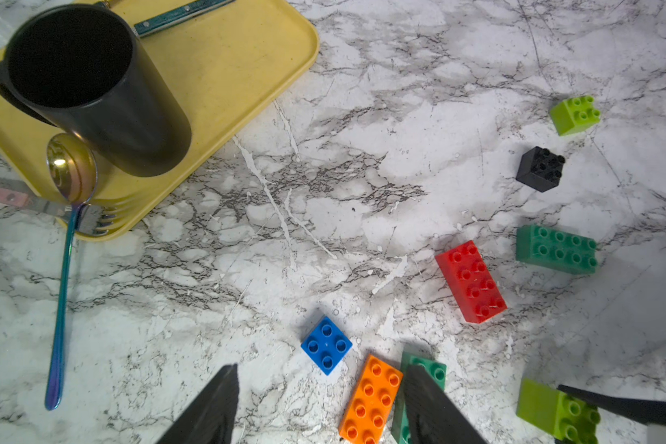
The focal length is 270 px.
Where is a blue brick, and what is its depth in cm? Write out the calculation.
Location: (326, 345)
Edges: (311, 331), (340, 360)
Apparent span = √((340 - 311)² + (360 - 331)²) = 41 px
Actual span ≈ 3.1 cm
Distance = focal length × actual span / apparent span = 270 × 3.1 / 41 = 20.4 cm
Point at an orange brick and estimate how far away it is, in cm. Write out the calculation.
Location: (361, 428)
Edges: (352, 396), (389, 412)
Apparent span = √((389 - 352)² + (412 - 396)²) = 40 px
Actual span ≈ 3.2 cm
Distance = focal length × actual span / apparent span = 270 × 3.2 / 40 = 21.6 cm
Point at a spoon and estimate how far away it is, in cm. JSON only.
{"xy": [69, 155], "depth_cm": 21.9}
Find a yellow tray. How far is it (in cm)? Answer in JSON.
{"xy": [228, 59], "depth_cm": 28.4}
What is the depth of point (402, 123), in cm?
28.7
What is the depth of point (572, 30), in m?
0.331
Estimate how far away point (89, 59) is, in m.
0.212
